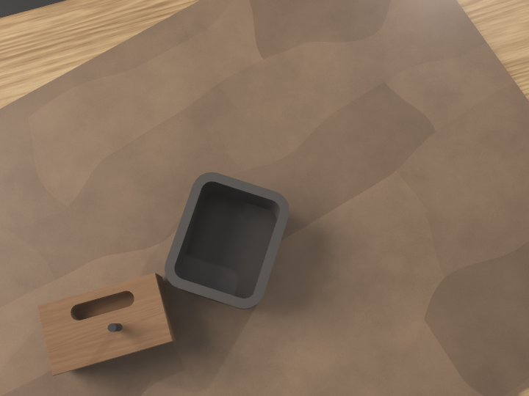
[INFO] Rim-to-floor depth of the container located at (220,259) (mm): 42
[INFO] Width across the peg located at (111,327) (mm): 6
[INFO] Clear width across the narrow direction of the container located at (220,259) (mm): 59
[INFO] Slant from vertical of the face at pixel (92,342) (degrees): 90
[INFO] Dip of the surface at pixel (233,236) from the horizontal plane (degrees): 0
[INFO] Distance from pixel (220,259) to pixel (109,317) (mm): 95
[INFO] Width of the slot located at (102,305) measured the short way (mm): 11
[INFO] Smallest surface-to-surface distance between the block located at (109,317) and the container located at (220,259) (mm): 7
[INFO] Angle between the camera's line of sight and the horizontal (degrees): 79
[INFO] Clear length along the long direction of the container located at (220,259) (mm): 73
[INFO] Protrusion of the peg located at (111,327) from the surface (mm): 24
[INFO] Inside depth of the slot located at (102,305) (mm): 14
